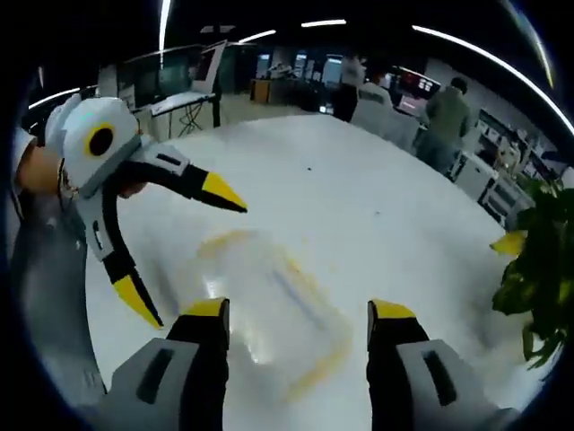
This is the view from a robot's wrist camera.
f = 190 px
Measured in 3D, the distance from pixel <320, 381> to pixel <163, 268> is 0.263 meters.
Looking at pixel <439, 325> and pixel <218, 200>, the one further back is pixel <439, 325>.
The camera sees pixel <320, 381> at a depth of 0.153 meters.
Along the camera's viewing axis, pixel <322, 365> is 0.169 meters out.
Looking at pixel <436, 250> and pixel <403, 310>, what sits nearer the lens is pixel <403, 310>.
From the viewpoint of this photo, pixel <163, 268> is 0.231 meters away.
